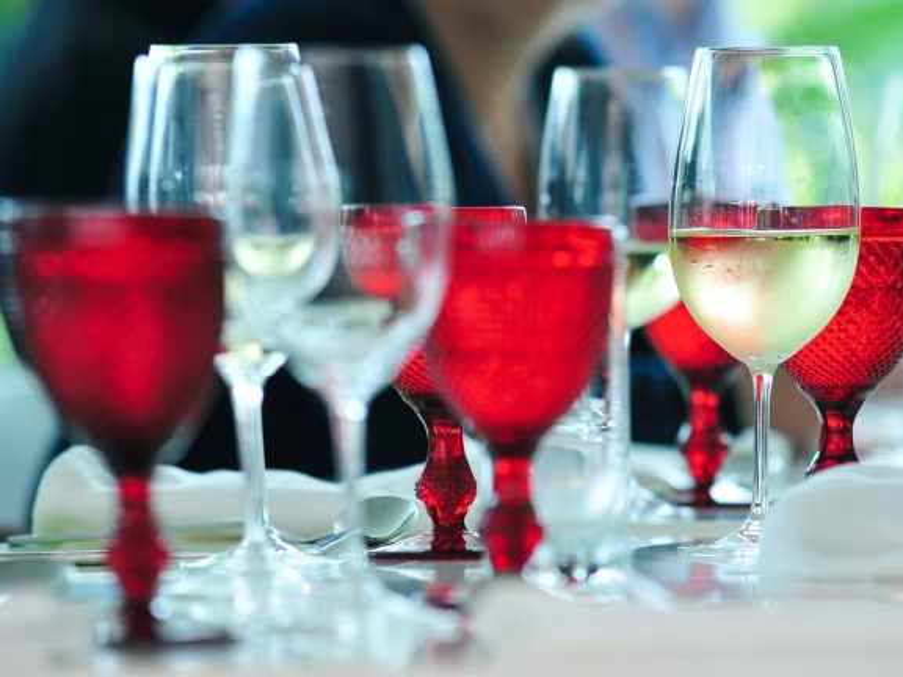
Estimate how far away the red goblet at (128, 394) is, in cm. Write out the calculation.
Edge pixels: (117, 209), (123, 644)
Actual size ≈ 15.4 cm
Size in the image = √((123 - 117)² + (644 - 209)²) = 435 px
Focal length ≈ 5210 px
Depth = focal length × actual size / size in the image = 5210 × 15.4 / 435 = 184.4 cm
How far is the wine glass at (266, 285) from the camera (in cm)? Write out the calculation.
Edge pixels: (280, 54), (277, 581)
Actual size ≈ 18.8 cm
Size in the image = √((280 - 277)² + (581 - 54)²) = 527 px
Depth = focal length × actual size / size in the image = 5210 × 18.8 / 527 = 185.9 cm
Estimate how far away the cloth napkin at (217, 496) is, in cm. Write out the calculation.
Edge pixels: (36, 491), (414, 493)
Actual size ≈ 15.3 cm
Size in the image = √((414 - 36)² + (493 - 491)²) = 378 px
Depth = focal length × actual size / size in the image = 5210 × 15.3 / 378 = 210.9 cm
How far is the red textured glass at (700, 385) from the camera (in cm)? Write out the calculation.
Edge pixels: (683, 301), (702, 507)
Actual size ≈ 8.9 cm
Size in the image = √((702 - 683)² + (507 - 301)²) = 207 px
Depth = focal length × actual size / size in the image = 5210 × 8.9 / 207 = 224.0 cm
